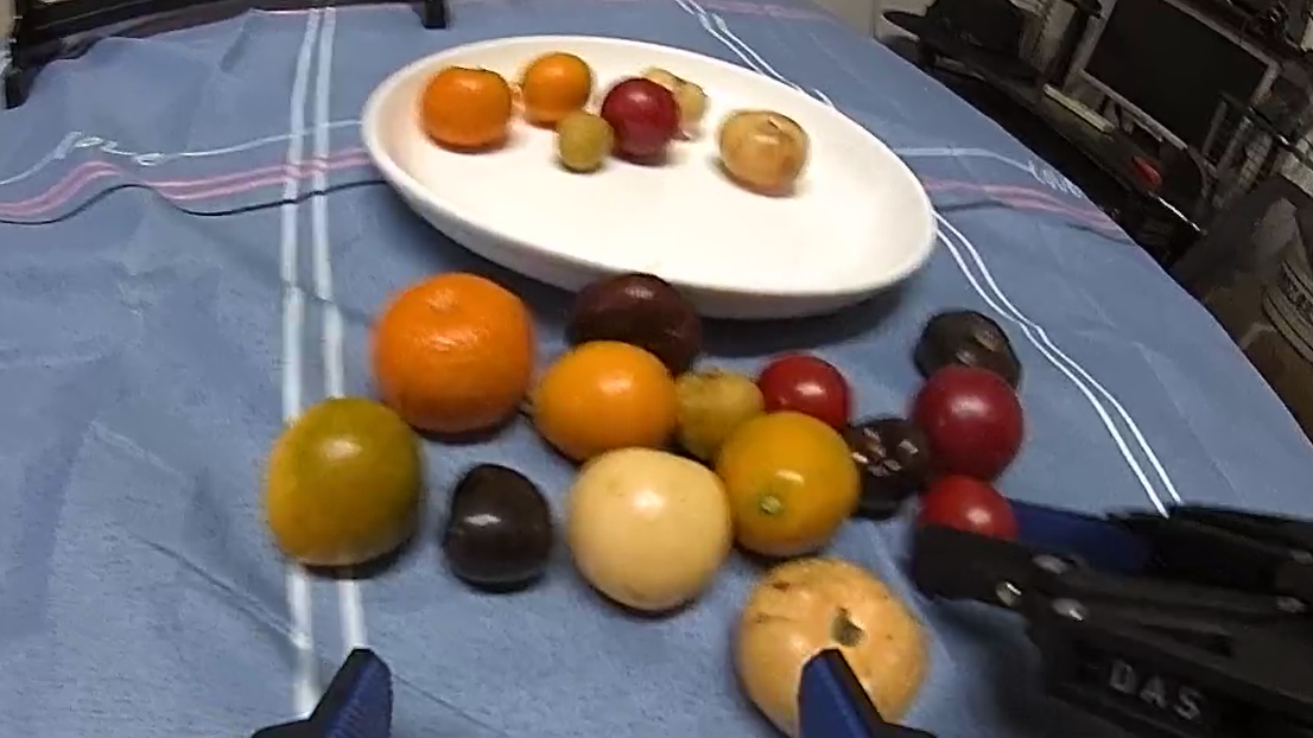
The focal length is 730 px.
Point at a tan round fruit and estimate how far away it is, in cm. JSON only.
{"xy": [648, 521], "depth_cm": 16.3}
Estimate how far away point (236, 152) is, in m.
0.308
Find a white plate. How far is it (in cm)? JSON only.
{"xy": [852, 231], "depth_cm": 31.1}
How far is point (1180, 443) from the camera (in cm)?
25.9
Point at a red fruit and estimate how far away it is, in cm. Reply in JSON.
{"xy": [964, 408], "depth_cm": 19.7}
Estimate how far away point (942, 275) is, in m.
0.311
